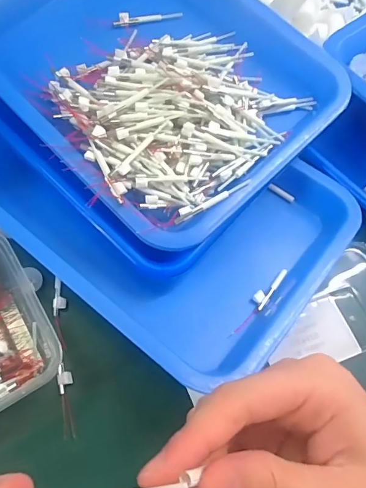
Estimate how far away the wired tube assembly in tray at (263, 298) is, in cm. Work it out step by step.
Edge pixels: (287, 272), (231, 335)
Physical size ≈ 6.3 cm
Apparent size = sqrt((287 - 231)^2 + (335 - 272)^2) = 84 px
Focal length ≈ 410 px
Depth = focal length * physical size / apparent size = 410 * 6.3 / 84 = 30.8 cm
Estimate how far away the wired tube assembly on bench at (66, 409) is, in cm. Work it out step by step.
Edge pixels: (63, 363), (67, 438)
Physical size ≈ 5.4 cm
Apparent size = sqrt((67 - 63)^2 + (438 - 363)^2) = 75 px
Depth = focal length * physical size / apparent size = 410 * 5.4 / 75 = 29.5 cm
